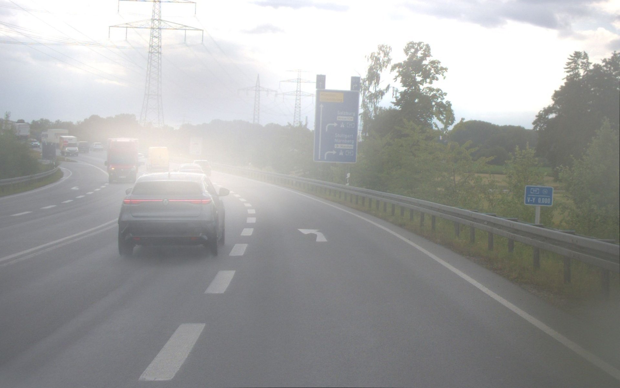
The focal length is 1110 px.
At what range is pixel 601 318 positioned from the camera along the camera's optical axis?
39.0ft

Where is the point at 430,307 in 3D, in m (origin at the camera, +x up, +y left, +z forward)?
(-1.32, -1.39, 12.56)

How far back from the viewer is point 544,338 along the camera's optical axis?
10.2m

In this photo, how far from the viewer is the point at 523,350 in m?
9.63

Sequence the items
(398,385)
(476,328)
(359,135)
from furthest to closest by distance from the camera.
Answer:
(359,135)
(476,328)
(398,385)

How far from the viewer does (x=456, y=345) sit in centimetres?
994

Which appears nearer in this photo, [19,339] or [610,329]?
[19,339]

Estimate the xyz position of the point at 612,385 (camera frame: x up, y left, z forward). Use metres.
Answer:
(-1.41, -2.21, 8.04)

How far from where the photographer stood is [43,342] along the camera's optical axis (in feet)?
32.7

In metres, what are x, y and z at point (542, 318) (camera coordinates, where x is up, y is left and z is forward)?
(-1.34, -2.47, 11.63)

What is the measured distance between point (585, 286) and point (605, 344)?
236 inches

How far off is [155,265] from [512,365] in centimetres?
1023

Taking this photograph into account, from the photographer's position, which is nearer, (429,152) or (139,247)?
(139,247)

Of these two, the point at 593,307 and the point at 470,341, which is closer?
the point at 470,341

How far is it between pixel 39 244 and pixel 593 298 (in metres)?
12.7

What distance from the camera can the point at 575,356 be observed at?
9.25 m

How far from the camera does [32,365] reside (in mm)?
8785

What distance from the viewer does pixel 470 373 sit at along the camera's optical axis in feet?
28.0

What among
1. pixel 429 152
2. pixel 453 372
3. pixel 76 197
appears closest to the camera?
pixel 453 372

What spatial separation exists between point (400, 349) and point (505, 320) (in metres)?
2.23

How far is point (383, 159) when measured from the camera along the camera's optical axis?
76206 millimetres

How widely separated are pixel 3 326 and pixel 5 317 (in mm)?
590

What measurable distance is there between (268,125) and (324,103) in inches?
149
